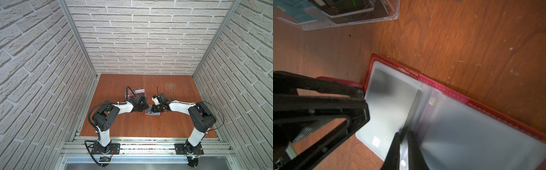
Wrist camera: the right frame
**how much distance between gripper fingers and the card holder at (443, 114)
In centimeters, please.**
4.5 centimetres

